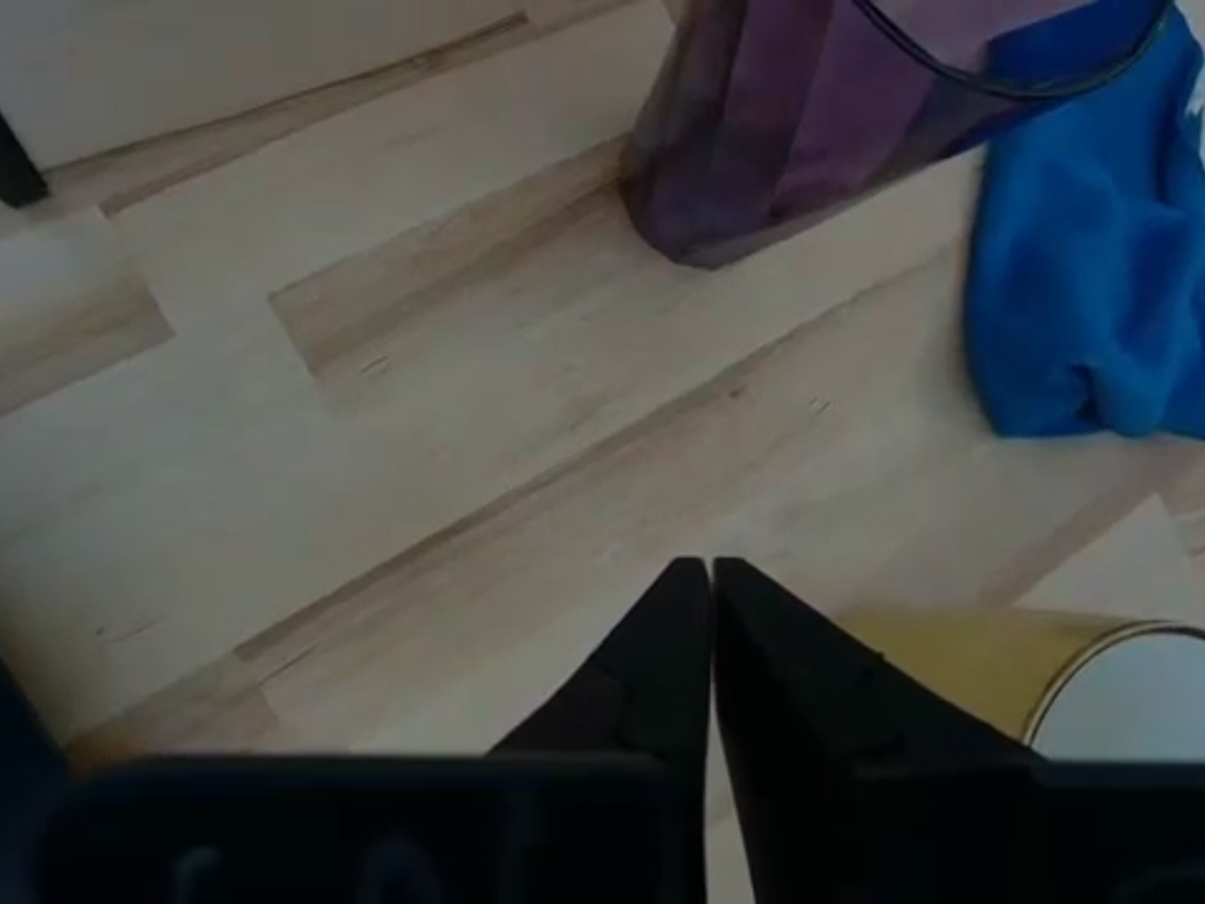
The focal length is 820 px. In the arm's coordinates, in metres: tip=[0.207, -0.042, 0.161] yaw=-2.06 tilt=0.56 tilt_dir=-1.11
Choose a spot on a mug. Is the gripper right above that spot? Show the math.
Mug: pixel (1133, 689)
Going straight down, the gripper lands at: (491, 563)
Gap right in the image ≈ 0.135 m
Gap up in the image ≈ -0.029 m
Image right, in the arm's axes = (cos(yaw), sin(yaw)) = (cos(-2.06), sin(-2.06)) = (-0.470, -0.883)
Image up, in the arm's axes = (-sin(yaw), cos(yaw)) = (0.883, -0.470)
Move = gap right × image right + gap up × image up = 0.135 × (-0.470, -0.883) + (-0.029) × (0.883, -0.470) = (-0.089, -0.106) m
New position = tip + move = (0.207, -0.042) + (-0.089, -0.106) = (0.118, -0.148) m
Distance to move = √((-0.089)² + (-0.106)²) = 0.138 m
Lined up (within 0.02 m)? 0.138 ≥ 0.02, so no
